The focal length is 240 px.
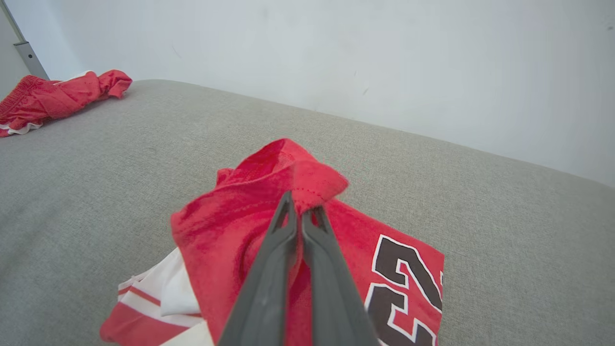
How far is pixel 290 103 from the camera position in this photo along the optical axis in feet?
2.163

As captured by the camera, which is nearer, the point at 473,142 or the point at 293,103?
the point at 473,142

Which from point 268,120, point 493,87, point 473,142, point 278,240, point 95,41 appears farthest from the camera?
point 95,41

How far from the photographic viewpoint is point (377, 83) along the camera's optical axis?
1.806 feet

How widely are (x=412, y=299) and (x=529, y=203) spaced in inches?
9.64

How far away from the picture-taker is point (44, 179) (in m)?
0.277

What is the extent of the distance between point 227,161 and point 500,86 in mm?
547

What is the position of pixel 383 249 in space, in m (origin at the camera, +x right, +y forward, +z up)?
(0.066, 0.203, -0.066)

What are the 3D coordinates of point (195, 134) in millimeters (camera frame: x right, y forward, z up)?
(-164, 345, 55)

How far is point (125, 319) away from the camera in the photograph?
164mm

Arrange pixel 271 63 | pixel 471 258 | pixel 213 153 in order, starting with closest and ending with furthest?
pixel 471 258, pixel 213 153, pixel 271 63

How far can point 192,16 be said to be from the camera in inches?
24.20

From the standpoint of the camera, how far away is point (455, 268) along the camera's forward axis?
8.36 inches

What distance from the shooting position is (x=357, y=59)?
21.07 inches

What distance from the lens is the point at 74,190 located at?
26.3 cm

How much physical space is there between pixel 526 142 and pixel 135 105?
2.654 ft

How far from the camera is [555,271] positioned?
0.215 metres

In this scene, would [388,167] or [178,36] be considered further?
[178,36]

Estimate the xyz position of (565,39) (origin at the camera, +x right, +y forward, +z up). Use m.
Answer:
(0.461, 0.389, 0.236)

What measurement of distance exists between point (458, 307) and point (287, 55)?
1.934 feet

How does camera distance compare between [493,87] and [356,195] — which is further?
[493,87]

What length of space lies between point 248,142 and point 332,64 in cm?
34.1

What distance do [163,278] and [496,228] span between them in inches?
12.86
